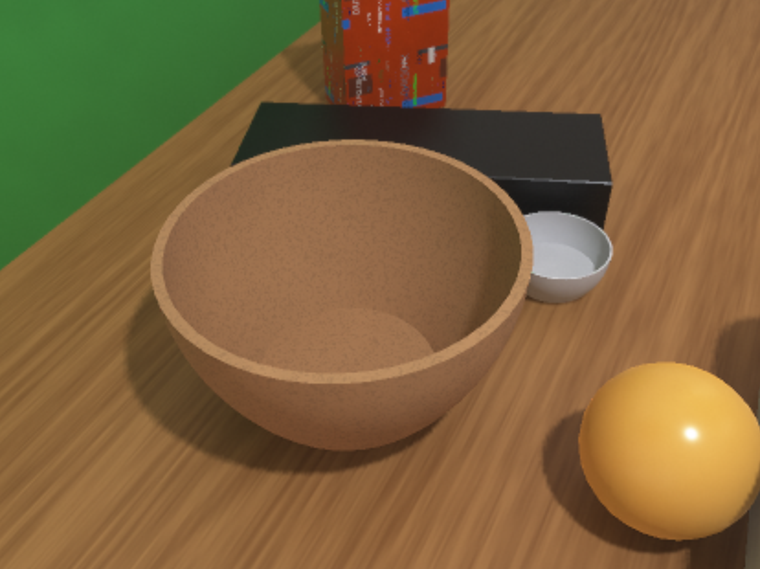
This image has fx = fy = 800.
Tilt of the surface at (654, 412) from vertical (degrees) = 65
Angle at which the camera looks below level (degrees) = 42
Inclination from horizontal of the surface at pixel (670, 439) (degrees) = 35
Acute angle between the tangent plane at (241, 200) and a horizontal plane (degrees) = 80
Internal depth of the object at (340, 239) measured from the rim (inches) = 3.2
